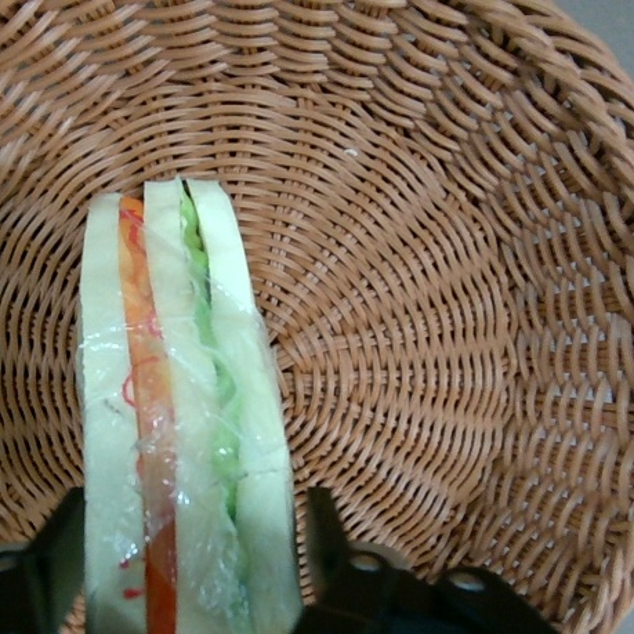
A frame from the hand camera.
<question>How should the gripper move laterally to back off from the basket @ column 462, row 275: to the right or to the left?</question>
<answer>left</answer>
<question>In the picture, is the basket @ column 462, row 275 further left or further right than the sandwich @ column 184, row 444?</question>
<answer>right</answer>
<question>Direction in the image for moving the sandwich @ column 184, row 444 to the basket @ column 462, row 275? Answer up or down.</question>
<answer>up</answer>
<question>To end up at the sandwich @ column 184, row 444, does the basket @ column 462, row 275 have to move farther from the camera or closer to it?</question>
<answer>closer</answer>
